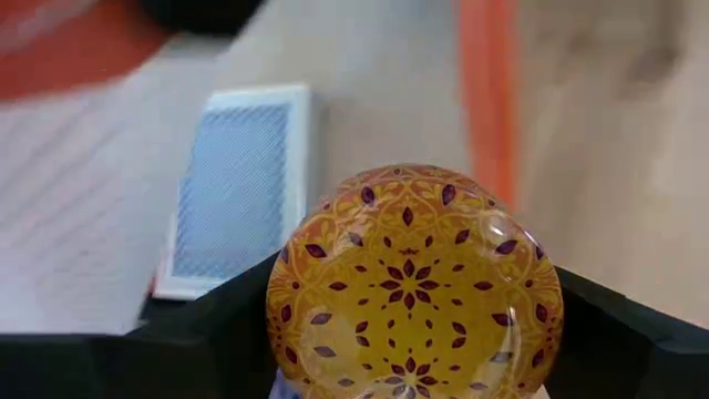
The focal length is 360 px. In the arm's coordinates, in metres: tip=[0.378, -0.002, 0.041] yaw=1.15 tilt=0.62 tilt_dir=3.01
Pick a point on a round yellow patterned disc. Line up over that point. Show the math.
Round yellow patterned disc: pixel (415, 283)
Where the gripper would land: (390, 265)
Gap right in the image ≈ 0.009 m
Gap up in the image ≈ -0.006 m
Image right, in the arm's axes = (cos(yaw), sin(yaw)) = (cos(1.15), sin(1.15)) = (0.408, 0.913)
Image up, in the arm's axes = (-sin(yaw), cos(yaw)) = (-0.913, 0.408)
Move = gap right * image right + gap up * image up = 0.009 * (0.408, 0.913) + (-0.006) * (-0.913, 0.408) = (0.009, 0.006) m
Goal = tip + move = (0.378, -0.002) + (0.009, 0.006) = (0.387, 0.004) m
Length of the move = sqrt(0.009^2 + 0.006^2) = 0.011 m
Lined up to begin with (within 0.02 m)? 0.011 < 0.02, so yes
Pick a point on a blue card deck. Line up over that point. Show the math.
Blue card deck: pixel (235, 188)
Where the gripper would land: (390, 265)
Gap right in the image ≈ -0.076 m
Gap up in the image ≈ 0.040 m
Image right, in the arm's axes = (cos(yaw), sin(yaw)) = (cos(1.15), sin(1.15)) = (0.408, 0.913)
Image up, in the arm's axes = (-sin(yaw), cos(yaw)) = (-0.913, 0.408)
Move = gap right * image right + gap up * image up = -0.076 * (0.408, 0.913) + 0.040 * (-0.913, 0.408) = (-0.068, -0.053) m
Goal = tip + move = (0.378, -0.002) + (-0.068, -0.053) = (0.310, -0.055) m
Length of the move = sqrt((-0.068)^2 + (-0.053)^2) = 0.086 m
Lined up to begin with (within 0.02 m)? 0.086 >= 0.02, so no
